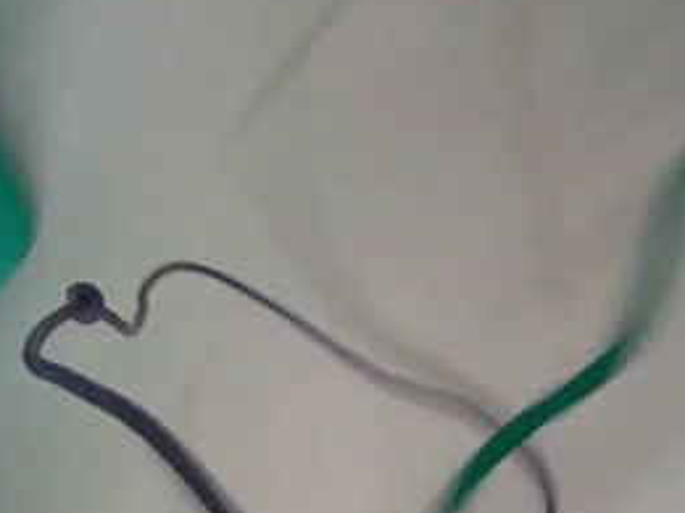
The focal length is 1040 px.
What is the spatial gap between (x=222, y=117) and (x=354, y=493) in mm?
89

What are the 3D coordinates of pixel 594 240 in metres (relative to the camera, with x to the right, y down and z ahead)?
(0.045, -0.003, 0.188)

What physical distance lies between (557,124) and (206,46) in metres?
0.09

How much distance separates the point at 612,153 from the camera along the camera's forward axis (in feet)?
0.61

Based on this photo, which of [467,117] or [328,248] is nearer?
[467,117]

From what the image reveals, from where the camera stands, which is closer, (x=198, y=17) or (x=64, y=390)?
(x=198, y=17)

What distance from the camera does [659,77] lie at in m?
0.18

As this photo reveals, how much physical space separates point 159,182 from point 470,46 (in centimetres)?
8.7

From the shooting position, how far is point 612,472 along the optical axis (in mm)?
190

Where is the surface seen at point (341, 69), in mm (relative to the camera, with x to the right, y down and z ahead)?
(0, -37, 216)

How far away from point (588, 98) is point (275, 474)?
0.11 meters

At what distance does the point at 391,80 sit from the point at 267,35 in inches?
1.29

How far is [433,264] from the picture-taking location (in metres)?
0.21

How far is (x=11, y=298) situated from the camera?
0.29 metres

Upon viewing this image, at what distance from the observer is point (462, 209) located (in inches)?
7.99

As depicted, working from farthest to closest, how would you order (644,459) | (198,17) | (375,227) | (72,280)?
(72,280), (198,17), (375,227), (644,459)

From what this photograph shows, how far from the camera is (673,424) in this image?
182 millimetres

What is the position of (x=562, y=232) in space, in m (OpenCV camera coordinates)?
(0.040, -0.004, 0.191)

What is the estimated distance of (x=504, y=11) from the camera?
194mm

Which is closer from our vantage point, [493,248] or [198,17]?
[493,248]

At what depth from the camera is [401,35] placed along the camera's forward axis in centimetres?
20.7

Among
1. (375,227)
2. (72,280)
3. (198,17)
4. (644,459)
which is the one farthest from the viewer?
(72,280)

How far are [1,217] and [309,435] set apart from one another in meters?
0.10
